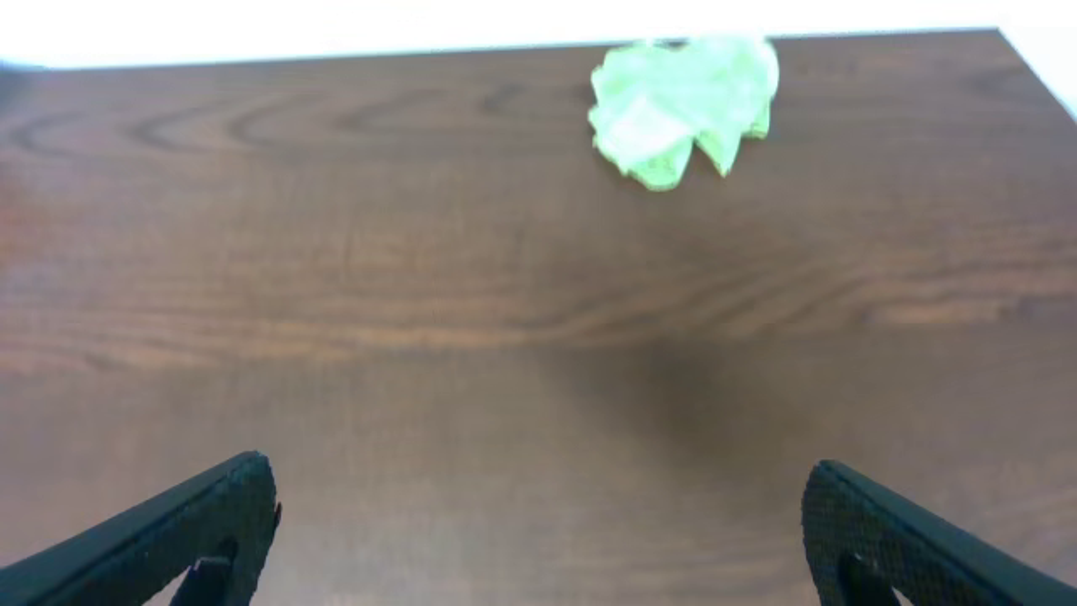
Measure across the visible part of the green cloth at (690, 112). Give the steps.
True size ≈ 15.2 cm
Edge pixels: (591, 122), (767, 106)
Apparent size = √((767 - 591)² + (122 - 106)²) = 177 px
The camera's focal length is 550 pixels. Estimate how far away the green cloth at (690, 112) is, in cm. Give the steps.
Depth = focal length × true size / apparent size = 550 × 15.2 / 177 = 47.2 cm
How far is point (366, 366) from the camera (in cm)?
38.5
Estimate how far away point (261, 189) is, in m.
0.469
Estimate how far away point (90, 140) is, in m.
0.503
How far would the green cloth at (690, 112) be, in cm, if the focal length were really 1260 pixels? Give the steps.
Depth = focal length × true size / apparent size = 1260 × 15.2 / 177 = 108.2 cm
